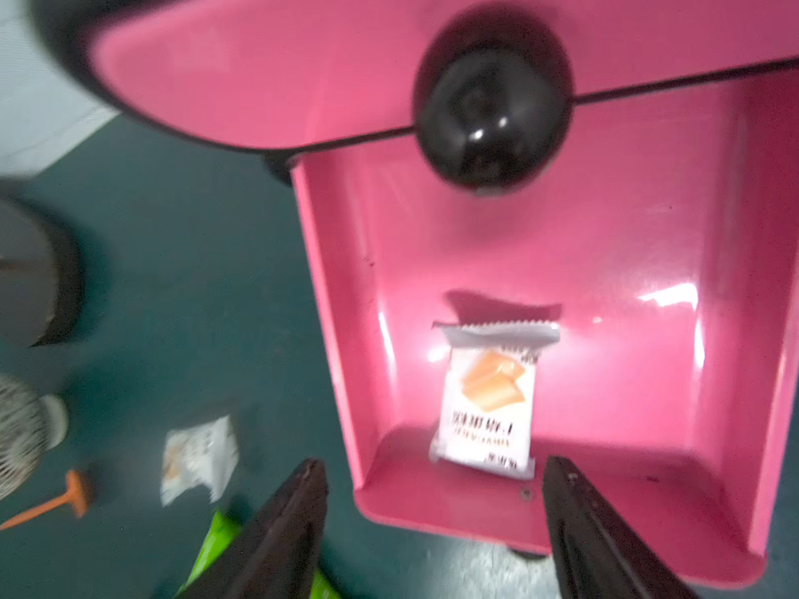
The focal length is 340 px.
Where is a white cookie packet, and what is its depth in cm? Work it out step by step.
Location: (482, 438)
Edges: (489, 471), (499, 323)
Apparent size = √((499 − 489)² + (471 − 323)²) = 148 px
Actual size ≈ 7.2 cm
Depth = focal length × actual size ÷ apparent size = 340 × 7.2 ÷ 148 = 16.5 cm
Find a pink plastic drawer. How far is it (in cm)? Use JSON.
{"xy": [657, 244], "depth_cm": 14.1}
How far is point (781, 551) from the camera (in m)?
0.17
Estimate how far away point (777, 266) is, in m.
0.11
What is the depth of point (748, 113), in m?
0.12
